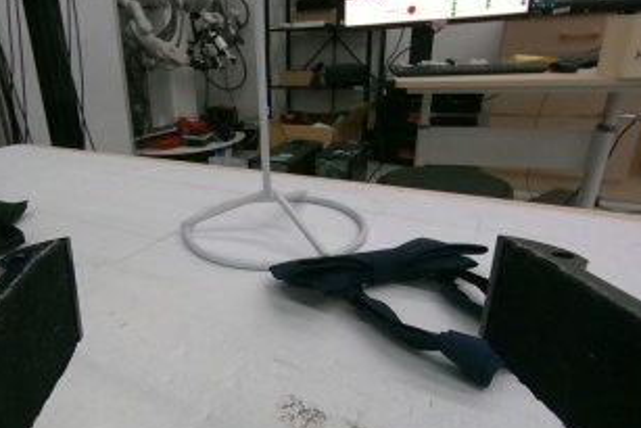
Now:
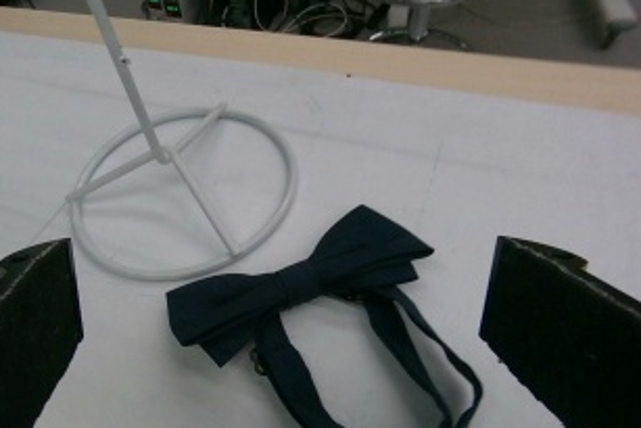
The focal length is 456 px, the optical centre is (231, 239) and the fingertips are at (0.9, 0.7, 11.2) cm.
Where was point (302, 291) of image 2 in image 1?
[386, 266]
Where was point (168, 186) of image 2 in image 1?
[262, 228]
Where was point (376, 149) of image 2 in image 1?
[429, 220]
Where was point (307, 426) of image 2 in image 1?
[399, 337]
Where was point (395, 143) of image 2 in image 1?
[443, 219]
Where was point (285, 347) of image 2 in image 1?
[374, 300]
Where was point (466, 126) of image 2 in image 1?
[497, 215]
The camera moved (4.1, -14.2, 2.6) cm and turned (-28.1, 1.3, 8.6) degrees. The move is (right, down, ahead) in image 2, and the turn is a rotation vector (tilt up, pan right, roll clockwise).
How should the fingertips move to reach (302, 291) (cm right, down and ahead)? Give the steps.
In image 1: (386, 266)
Lens distortion: small
With the camera's turn undone = (386, 266) rotated by (28.1, -1.3, -8.6) degrees = (375, 4)
Parallax in y = 4 - 291 = -287 px
Pixels from centre = 4 - 239 = -235 px
Depth = (focal length × move down - pixels from centre × move ahead) / parallax = (456 × (-14.2) - (-235) × 2.6) / (-287) = (-6475.2 - (-611)) / (-287) = -5864.2 / (-287) = 20.4 cm
Right of the camera = (x - centre x) × depth / focal length = (302 - 231) × 20.4 / 456 = 3.2 cm
Down from the camera = (y - centre y) × depth / focal length = (291 - 239) × 20.4 / 456 = 2.3 cm
From the fingertips = (right, down, depth) - fingertips = (3.2, 2.3, 20.4) - (0.9, 0.7, 11.2) = (2.3, 1.6, 9.2) cm
Between the fingers? no
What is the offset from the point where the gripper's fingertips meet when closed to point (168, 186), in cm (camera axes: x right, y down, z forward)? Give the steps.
In image 1: (262, 228)
Lens distortion: small
With the camera's turn undone = (262, 228) rotated by (28.1, -1.3, -8.6) degrees = (234, -22)
Parallax in y = -22 - 186 = -208 px
Pixels from centre = -22 - 239 = -261 px
Depth = (focal length × move down - pixels from centre × move ahead) / parallax = (456 × (-14.2) - (-261) × 2.6) / (-208) = (-6475.2 - (-678.6)) / (-208) = -5796.6 / (-208) = 27.9 cm
Right of the camera = (x - centre x) × depth / focal length = (168 - 231) × 27.9 / 456 = -3.9 cm
Down from the camera = (y - centre y) × depth / focal length = (186 - 239) × 27.9 / 456 = -3.2 cm
From the fingertips = (right, down, depth) - fingertips = (-3.9, -3.2, 27.9) - (0.9, 0.7, 11.2) = (-4.8, -3.9, 16.7) cm
Between the fingers? no
